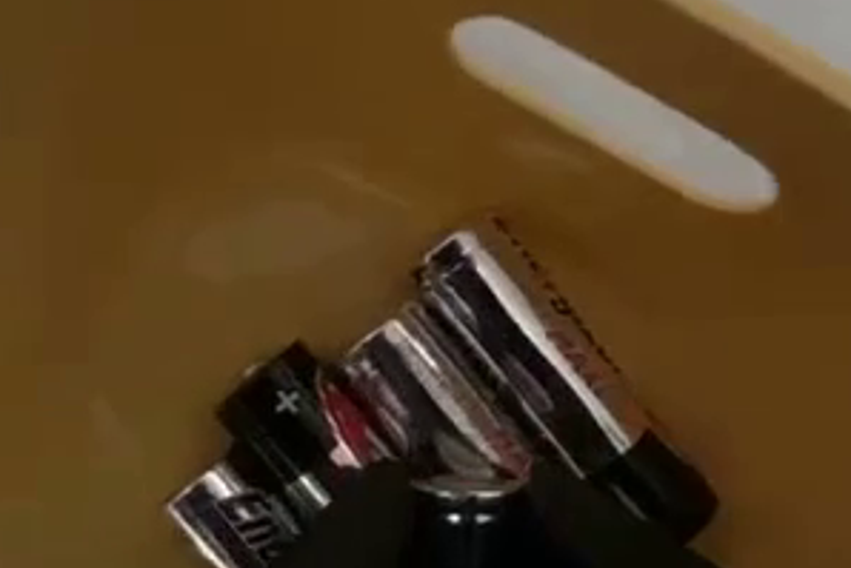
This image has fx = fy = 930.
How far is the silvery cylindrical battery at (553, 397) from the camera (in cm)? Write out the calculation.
True size ~ 1.3 cm
Edges: (521, 423), (607, 357)
Size in the image = sqrt((607 - 521)**2 + (423 - 357)**2) = 108 px
Depth = focal length * true size / size in the image = 930 * 1.3 / 108 = 11.2 cm
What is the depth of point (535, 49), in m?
0.126
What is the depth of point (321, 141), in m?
0.117
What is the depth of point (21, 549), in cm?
11.8
